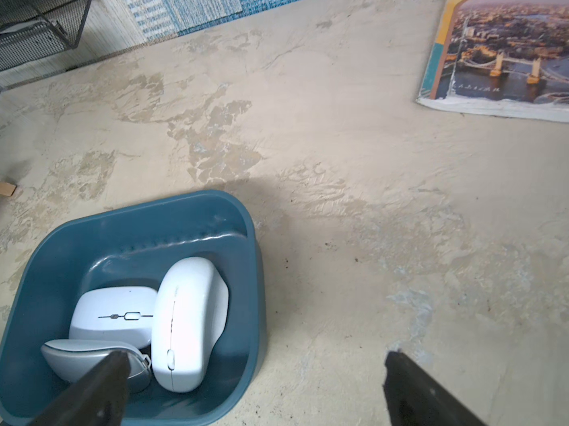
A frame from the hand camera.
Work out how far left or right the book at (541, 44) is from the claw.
Roughly 26.8 cm right for the book at (541, 44).
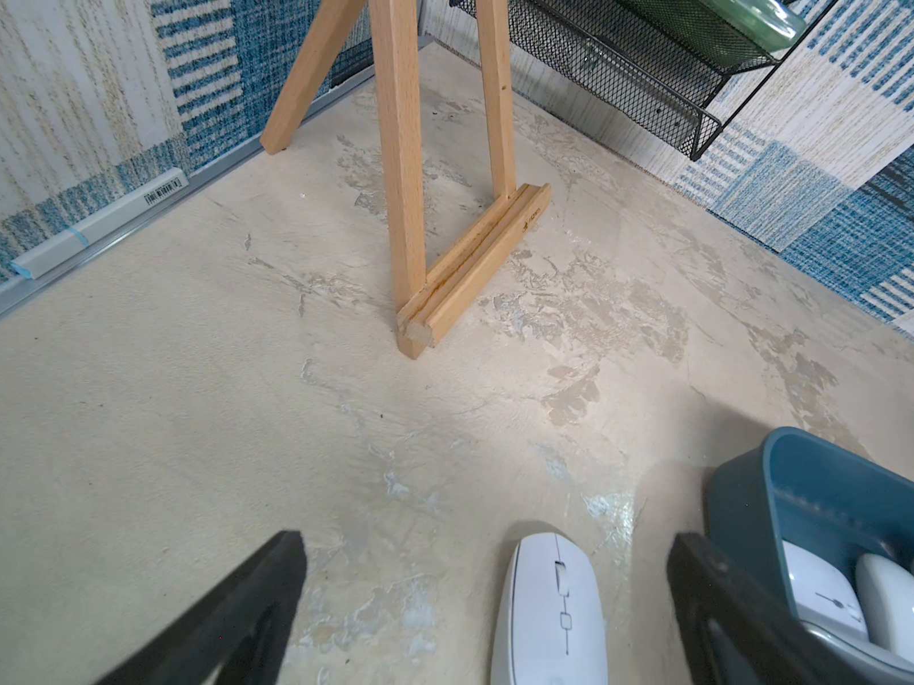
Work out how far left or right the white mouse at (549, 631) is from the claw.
Roughly 2.9 cm right for the white mouse at (549, 631).
